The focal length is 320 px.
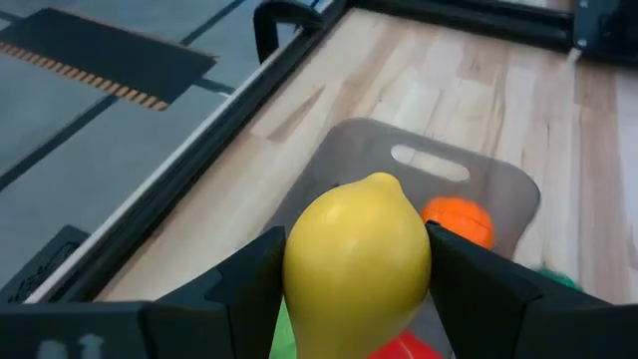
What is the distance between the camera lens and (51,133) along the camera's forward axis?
156.3 centimetres

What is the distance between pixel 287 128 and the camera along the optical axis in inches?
13.55

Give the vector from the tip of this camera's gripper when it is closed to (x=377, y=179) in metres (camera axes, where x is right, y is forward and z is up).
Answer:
(0.007, -0.007, 0.020)

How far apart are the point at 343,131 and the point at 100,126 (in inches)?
69.75

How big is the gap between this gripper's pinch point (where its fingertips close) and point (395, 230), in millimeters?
26

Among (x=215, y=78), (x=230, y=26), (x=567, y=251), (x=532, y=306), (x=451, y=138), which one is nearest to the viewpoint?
(x=532, y=306)

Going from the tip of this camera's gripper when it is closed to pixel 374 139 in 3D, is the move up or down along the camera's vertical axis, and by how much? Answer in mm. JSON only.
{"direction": "up", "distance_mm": 51}

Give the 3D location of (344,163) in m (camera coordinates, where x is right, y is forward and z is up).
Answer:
(0.017, 0.246, 0.015)

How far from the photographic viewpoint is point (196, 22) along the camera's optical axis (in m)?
2.173

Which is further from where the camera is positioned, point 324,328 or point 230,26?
point 230,26

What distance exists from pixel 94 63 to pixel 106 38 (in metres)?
0.272

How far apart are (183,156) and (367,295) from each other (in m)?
0.269

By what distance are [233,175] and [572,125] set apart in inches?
14.15

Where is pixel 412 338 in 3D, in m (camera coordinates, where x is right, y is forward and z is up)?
(0.052, 0.186, -0.090)

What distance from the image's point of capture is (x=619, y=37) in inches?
15.40

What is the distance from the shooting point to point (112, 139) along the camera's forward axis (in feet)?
5.008

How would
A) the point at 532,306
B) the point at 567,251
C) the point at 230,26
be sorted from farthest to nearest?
the point at 230,26
the point at 567,251
the point at 532,306

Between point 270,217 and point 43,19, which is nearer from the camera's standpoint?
point 270,217

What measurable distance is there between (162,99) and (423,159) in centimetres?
177.8

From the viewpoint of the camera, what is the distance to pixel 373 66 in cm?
40.9

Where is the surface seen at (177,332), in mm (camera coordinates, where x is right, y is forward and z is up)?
(-20, 43, -20)

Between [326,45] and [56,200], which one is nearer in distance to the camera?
[326,45]

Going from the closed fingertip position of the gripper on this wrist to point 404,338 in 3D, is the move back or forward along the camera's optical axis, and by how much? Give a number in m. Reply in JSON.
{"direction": "forward", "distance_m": 0.077}

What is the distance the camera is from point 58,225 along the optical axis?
1.252 metres

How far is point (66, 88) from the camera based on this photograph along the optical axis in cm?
177.0

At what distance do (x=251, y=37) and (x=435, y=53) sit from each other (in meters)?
1.884

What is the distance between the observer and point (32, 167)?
1.434 meters
